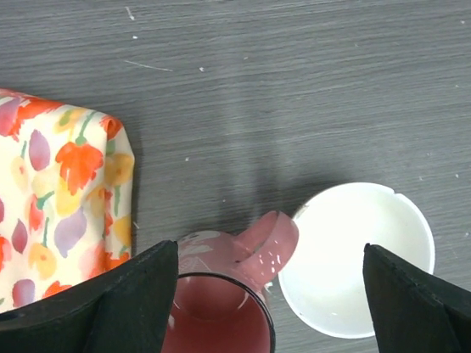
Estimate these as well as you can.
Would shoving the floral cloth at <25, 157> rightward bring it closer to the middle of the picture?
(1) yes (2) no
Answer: 1
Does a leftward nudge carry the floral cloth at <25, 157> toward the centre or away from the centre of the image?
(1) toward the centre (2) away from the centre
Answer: 2
